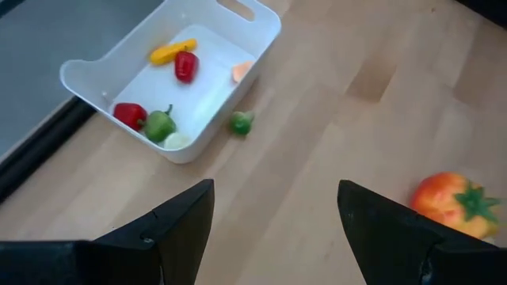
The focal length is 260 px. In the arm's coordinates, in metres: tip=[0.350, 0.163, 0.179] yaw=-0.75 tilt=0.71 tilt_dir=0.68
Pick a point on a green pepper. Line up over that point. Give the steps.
Green pepper: at (242, 118)
Going straight down, the gripper lands at: (245, 221)
Gap right in the picture ~ -0.008 m
Gap up in the picture ~ 0.116 m
Picture right, in the arm's axes = (cos(yaw), sin(yaw)) = (cos(-0.75), sin(-0.75)) = (0.732, -0.682)
Picture up, in the arm's axes = (-sin(yaw), cos(yaw)) = (0.682, 0.732)
Move = gap right * picture right + gap up * picture up = -0.008 * (0.732, -0.682) + 0.116 * (0.682, 0.732) = (0.073, 0.090) m
New position = tip + move = (0.350, 0.163) + (0.073, 0.090) = (0.423, 0.253) m
Length of the move = sqrt(0.073**2 + 0.090**2) = 0.116 m
Lined up to begin with (within 0.02 m)? 0.116 >= 0.02, so no
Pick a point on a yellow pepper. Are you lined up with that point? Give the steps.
Yellow pepper: at (162, 55)
Going straight down, the gripper lands at: (245, 221)
Gap right in the picture ~ -0.108 m
Gap up in the picture ~ 0.195 m
Picture right, in the arm's axes = (cos(yaw), sin(yaw)) = (cos(-0.75), sin(-0.75)) = (0.732, -0.682)
Picture up, in the arm's axes = (-sin(yaw), cos(yaw)) = (0.682, 0.732)
Move = gap right * picture right + gap up * picture up = -0.108 * (0.732, -0.682) + 0.195 * (0.682, 0.732) = (0.054, 0.216) m
New position = tip + move = (0.350, 0.163) + (0.054, 0.216) = (0.404, 0.379) m
Length of the move = sqrt(0.054**2 + 0.216**2) = 0.223 m
Lined up (within 0.02 m)? 0.223 >= 0.02, so no
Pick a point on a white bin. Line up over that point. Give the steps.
White bin: at (115, 79)
Going straight down, the gripper lands at: (245, 221)
Gap right in the picture ~ -0.155 m
Gap up in the picture ~ 0.153 m
Picture right, in the arm's axes = (cos(yaw), sin(yaw)) = (cos(-0.75), sin(-0.75)) = (0.732, -0.682)
Picture up, in the arm's axes = (-sin(yaw), cos(yaw)) = (0.682, 0.732)
Move = gap right * picture right + gap up * picture up = -0.155 * (0.732, -0.682) + 0.153 * (0.682, 0.732) = (-0.009, 0.218) m
New position = tip + move = (0.350, 0.163) + (-0.009, 0.218) = (0.341, 0.381) m
Length of the move = sqrt((-0.009)**2 + 0.218**2) = 0.218 m
Lined up to begin with (within 0.02 m)? 0.218 >= 0.02, so no
